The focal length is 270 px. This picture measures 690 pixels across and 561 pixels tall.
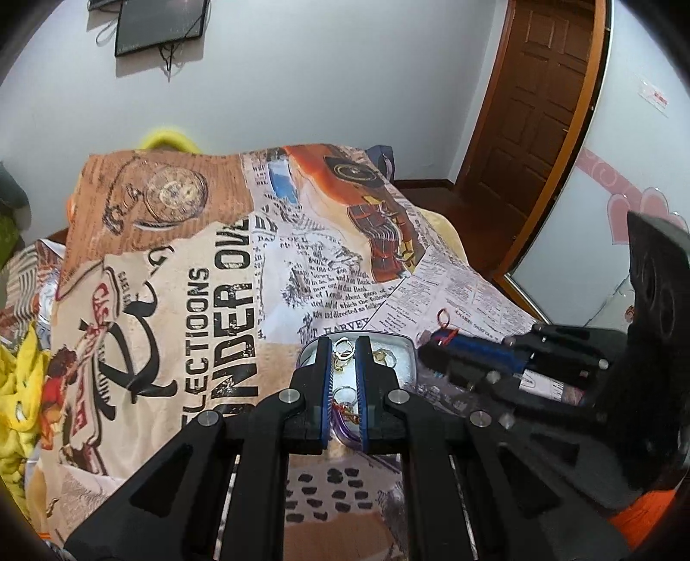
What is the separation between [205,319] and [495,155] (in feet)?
6.780

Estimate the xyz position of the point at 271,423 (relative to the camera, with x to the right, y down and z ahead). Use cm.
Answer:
(-2.1, 4.2, 6.6)

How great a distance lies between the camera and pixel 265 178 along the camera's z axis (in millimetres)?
583

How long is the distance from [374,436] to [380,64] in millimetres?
1626

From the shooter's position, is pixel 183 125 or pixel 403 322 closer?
pixel 403 322

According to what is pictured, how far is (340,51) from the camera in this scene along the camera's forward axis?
97.5 cm

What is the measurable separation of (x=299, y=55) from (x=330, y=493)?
145.1 centimetres

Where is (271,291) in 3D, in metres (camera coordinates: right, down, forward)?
(-0.073, 0.013, 0.256)

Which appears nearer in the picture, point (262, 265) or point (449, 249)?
point (262, 265)

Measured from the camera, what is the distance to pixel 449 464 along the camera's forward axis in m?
0.050

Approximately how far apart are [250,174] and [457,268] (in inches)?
20.15

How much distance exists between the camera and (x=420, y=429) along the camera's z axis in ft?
0.208

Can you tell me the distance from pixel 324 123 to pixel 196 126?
67.2 cm

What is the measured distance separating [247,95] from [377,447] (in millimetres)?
1350

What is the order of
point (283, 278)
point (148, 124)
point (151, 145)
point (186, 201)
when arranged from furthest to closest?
point (151, 145) → point (148, 124) → point (186, 201) → point (283, 278)

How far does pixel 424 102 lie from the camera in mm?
1421

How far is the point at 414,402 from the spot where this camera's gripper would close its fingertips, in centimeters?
5.9

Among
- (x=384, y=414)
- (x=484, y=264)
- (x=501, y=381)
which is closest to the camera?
(x=384, y=414)

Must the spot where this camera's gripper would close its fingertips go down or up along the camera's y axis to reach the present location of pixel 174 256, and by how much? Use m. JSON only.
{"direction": "up", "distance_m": 0.059}

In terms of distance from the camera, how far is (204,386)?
18.1 cm

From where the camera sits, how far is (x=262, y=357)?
0.667ft

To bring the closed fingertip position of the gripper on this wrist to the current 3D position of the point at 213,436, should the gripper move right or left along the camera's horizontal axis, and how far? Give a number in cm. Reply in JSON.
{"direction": "left", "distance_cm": 3.7}

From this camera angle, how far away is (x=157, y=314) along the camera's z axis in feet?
0.664

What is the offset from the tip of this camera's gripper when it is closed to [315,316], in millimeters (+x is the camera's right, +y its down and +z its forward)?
(-29, 2, 120)

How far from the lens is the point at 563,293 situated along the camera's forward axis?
890mm

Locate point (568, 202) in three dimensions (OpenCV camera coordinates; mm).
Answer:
(952, -322, 802)

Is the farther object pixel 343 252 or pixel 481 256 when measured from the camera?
pixel 481 256
